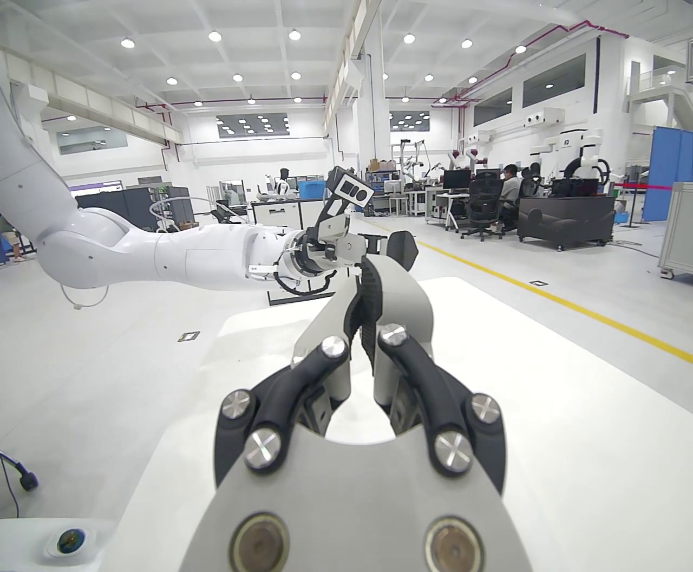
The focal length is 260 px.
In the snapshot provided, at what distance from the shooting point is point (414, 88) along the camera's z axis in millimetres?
6089

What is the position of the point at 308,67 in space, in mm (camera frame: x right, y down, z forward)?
(-756, -4046, 4927)

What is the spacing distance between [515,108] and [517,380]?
25.892 ft

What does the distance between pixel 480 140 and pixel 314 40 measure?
14.931 feet

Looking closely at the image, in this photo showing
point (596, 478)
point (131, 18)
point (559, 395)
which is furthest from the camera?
point (131, 18)

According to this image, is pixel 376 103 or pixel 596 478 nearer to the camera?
pixel 596 478

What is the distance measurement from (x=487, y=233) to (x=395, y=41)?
369.5cm

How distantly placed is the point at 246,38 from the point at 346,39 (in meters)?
1.634

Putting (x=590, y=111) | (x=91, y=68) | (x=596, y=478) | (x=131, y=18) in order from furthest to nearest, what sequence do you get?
(x=590, y=111)
(x=91, y=68)
(x=131, y=18)
(x=596, y=478)

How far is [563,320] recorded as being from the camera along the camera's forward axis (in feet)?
5.432

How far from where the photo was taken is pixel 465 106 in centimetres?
648.6

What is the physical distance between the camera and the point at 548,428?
256 mm

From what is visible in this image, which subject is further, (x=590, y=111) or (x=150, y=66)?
(x=590, y=111)

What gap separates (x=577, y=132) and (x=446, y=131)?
3.981 m

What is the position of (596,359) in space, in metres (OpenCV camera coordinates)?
(0.350, 0.121, 0.342)

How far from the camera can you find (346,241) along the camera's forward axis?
0.346m

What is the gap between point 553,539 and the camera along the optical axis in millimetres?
165

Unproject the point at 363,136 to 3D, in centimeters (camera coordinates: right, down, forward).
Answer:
(27.7, -238.8, 446.1)

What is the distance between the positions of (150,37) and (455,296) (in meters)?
5.436

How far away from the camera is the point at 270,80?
527.9cm

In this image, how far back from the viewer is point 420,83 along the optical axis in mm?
5771

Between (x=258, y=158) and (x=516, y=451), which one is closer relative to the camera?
(x=516, y=451)

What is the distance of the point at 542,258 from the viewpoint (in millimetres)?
2924
